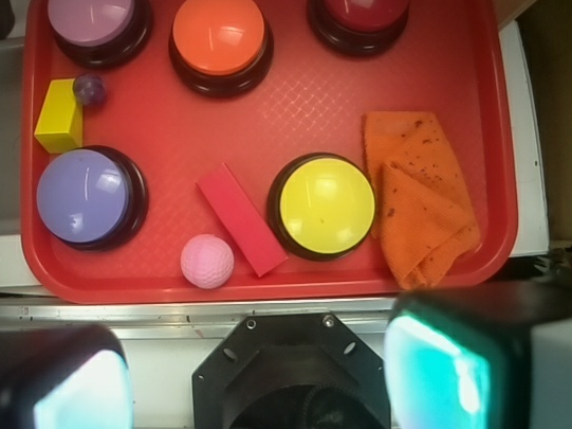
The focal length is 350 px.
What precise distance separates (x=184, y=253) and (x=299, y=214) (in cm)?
9.2

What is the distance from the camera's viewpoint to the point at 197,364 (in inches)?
10.92

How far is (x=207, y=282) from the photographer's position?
25.4 cm

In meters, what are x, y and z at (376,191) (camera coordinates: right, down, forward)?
(0.073, -0.019, 0.286)

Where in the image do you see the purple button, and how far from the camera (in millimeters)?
[92, 3], 261 millimeters

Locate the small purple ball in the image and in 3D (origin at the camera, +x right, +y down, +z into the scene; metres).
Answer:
(89, 90), at (-0.159, -0.101, 0.268)

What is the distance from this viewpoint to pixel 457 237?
0.946 feet

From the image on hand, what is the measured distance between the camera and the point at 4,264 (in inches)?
10.95

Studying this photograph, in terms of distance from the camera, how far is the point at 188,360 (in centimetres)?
27.7

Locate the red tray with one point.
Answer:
(163, 280)

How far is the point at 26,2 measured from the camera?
0.930ft

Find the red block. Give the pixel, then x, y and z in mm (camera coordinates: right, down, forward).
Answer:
(242, 219), at (-34, 4, 276)

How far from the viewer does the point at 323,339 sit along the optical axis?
10.52 inches

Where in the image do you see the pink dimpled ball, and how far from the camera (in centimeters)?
[205,260], 25.3 centimeters

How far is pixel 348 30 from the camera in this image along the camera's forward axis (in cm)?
28.7

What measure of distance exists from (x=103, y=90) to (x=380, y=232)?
0.254 metres

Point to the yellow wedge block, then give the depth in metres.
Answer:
(59, 118), 0.261 metres

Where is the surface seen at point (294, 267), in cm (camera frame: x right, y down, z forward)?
(0.7, 4.3, 28.7)

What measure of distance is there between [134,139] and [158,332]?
0.161 m

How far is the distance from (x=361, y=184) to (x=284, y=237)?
0.070m
